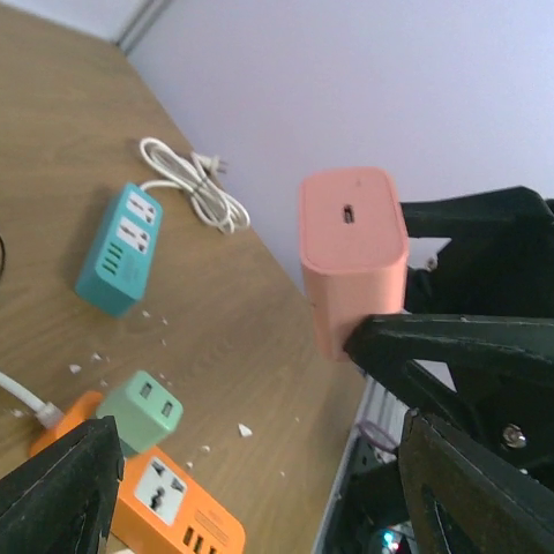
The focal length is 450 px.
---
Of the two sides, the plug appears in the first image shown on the left.
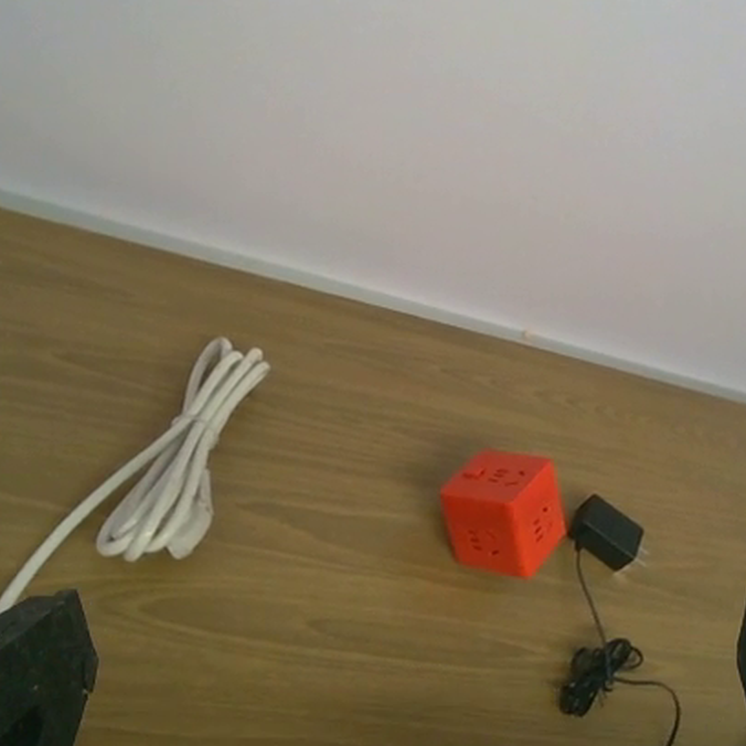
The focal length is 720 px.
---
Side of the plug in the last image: right.
